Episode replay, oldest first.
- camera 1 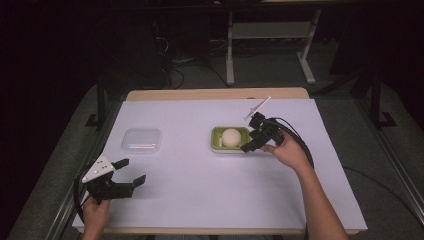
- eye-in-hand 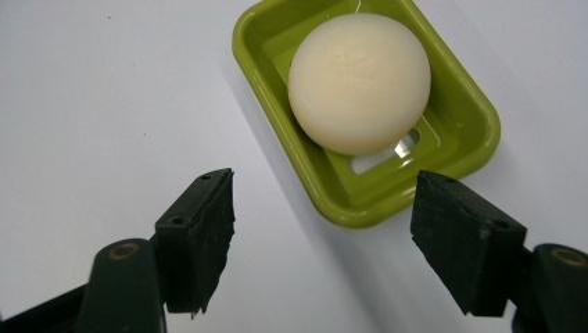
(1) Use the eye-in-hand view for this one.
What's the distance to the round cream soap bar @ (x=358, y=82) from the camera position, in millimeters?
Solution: Around 131 millimetres.
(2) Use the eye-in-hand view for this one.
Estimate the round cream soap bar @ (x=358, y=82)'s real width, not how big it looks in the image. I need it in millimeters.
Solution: Around 67 millimetres.
